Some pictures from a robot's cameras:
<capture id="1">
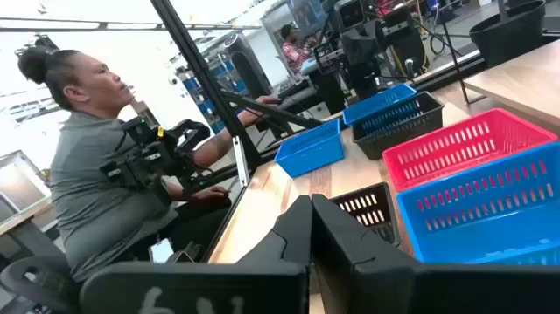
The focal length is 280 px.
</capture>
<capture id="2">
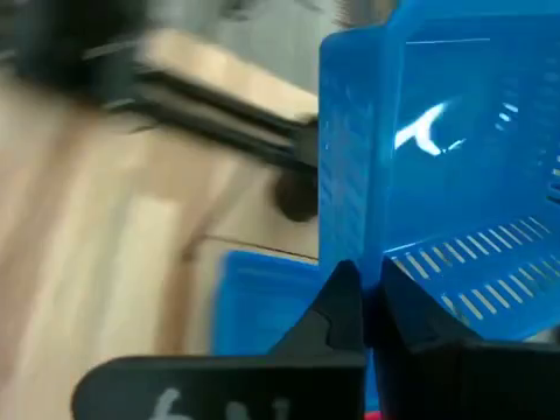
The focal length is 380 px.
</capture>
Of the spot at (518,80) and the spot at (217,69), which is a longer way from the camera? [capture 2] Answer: The spot at (217,69) is further.
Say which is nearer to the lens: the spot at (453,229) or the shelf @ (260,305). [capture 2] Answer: The spot at (453,229) sits closer.
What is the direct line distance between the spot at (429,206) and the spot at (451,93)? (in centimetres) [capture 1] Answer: It's about 38.7 cm.
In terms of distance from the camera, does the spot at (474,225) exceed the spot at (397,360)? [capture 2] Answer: Yes
